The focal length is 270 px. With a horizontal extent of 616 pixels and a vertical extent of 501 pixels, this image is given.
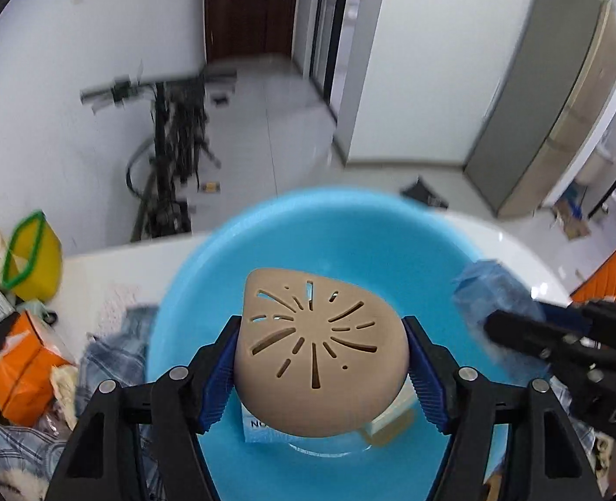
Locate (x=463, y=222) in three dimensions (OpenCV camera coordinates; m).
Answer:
(0.291, -0.052, 0.441)

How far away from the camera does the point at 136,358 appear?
7.62 inches

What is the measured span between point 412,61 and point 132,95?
1285mm

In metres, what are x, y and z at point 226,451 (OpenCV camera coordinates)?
(-0.068, 0.162, 0.164)

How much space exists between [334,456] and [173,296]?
0.226 meters

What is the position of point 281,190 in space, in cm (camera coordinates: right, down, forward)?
(-15.1, -34.3, 149.6)

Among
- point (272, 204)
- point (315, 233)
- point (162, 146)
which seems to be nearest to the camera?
point (272, 204)

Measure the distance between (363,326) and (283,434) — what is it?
17.3cm

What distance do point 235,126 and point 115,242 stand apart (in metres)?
1.339

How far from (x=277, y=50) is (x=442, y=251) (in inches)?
159.87

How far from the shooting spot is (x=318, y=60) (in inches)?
88.08

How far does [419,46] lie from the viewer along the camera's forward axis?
3.231 ft

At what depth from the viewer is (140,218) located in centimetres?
127.1

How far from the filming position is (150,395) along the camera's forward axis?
0.210 ft

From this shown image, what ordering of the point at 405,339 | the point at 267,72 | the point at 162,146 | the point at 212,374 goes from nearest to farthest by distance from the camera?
1. the point at 212,374
2. the point at 405,339
3. the point at 162,146
4. the point at 267,72

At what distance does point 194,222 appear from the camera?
1.319 meters

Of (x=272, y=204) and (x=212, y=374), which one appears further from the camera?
(x=272, y=204)

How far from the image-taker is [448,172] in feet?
5.769

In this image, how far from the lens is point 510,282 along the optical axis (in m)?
0.106

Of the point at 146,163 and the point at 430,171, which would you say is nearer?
the point at 146,163

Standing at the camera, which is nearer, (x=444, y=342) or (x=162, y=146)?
(x=444, y=342)

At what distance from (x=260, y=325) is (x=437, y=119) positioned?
1762 mm

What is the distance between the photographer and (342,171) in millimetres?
1631
